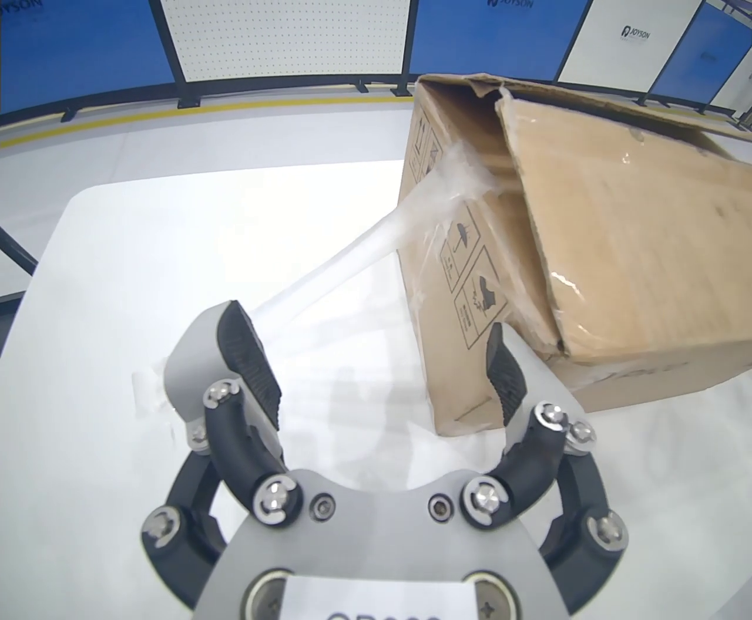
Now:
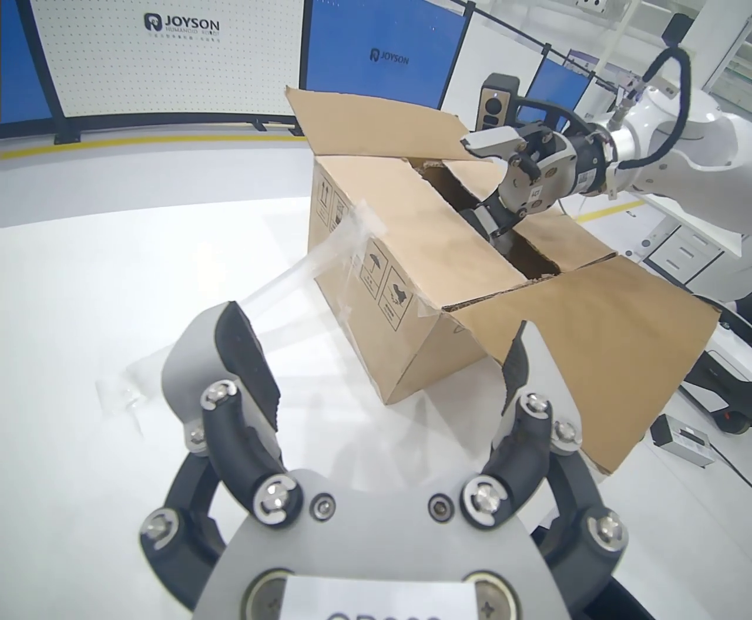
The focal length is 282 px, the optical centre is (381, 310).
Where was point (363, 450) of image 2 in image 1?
hidden
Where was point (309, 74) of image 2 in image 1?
[417, 28]
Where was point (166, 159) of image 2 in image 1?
[271, 123]
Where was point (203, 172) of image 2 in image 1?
[303, 137]
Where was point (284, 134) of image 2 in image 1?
[386, 95]
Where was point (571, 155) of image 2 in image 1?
out of view
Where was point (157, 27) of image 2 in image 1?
out of view
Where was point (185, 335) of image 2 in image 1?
on the gripper
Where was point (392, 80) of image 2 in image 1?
[512, 29]
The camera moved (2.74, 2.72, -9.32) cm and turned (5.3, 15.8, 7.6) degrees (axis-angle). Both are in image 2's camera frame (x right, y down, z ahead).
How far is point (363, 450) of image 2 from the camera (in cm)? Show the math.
Match in image 1: hidden, so can't triangulate
Estimated depth: about 26.9 cm
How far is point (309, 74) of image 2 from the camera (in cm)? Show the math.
Match in image 1: (417, 28)
Lens distortion: too large to triangulate
Estimated depth: about 204.8 cm
